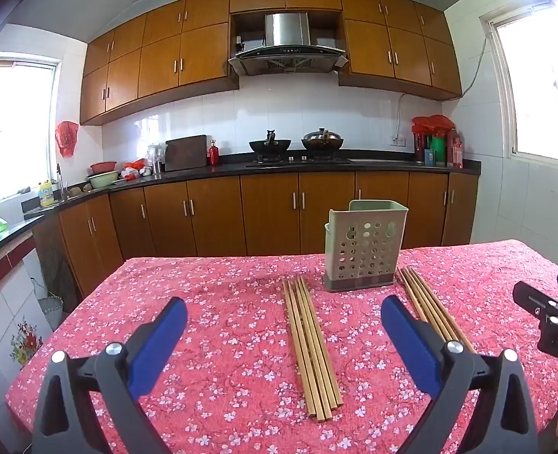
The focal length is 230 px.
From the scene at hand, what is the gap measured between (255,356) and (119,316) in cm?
24.8

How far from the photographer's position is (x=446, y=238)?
62.21 inches

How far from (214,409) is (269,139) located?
155.1 centimetres

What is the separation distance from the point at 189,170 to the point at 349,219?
1.69 m

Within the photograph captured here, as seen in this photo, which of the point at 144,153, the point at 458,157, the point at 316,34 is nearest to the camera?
the point at 458,157

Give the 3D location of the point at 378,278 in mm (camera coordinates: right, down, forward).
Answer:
(177, 91, 383)

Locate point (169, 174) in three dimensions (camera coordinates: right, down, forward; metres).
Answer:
(-0.883, -0.426, 1.704)

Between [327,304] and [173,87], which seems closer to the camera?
[327,304]

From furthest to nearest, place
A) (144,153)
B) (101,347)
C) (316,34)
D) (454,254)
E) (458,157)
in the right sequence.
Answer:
(144,153)
(316,34)
(458,157)
(454,254)
(101,347)

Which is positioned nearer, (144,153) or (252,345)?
(252,345)

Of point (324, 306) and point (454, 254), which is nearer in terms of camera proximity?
point (324, 306)

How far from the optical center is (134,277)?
0.44 metres

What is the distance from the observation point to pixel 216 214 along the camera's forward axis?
1.57 meters

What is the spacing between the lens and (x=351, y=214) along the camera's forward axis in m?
0.33

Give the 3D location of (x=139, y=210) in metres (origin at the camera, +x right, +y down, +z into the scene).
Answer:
(-1.083, -0.137, 1.583)

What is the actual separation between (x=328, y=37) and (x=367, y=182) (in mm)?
1499

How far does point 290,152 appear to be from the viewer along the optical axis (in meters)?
1.87

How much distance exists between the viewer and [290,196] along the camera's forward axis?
152.8 cm

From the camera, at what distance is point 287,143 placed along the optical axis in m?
1.66

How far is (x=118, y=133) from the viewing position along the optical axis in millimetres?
1947

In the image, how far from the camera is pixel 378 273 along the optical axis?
37.8cm

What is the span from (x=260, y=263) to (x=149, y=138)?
2.18 m

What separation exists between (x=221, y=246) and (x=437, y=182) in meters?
1.70
